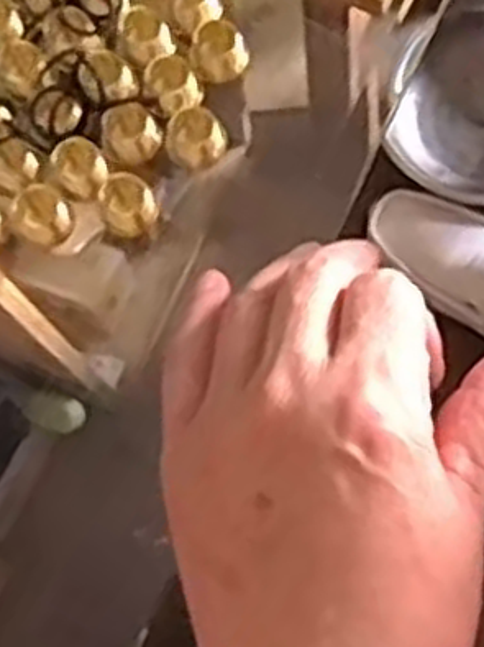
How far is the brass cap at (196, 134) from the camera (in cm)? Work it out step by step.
Endpoints: (196, 106), (196, 171)
True size: about 2.4 cm
Size in the image = 171 - 106 = 65 px
Focal length: about 1120 px
Depth = focal length * true size / size in the image = 1120 * 2.4 / 65 = 41.4 cm
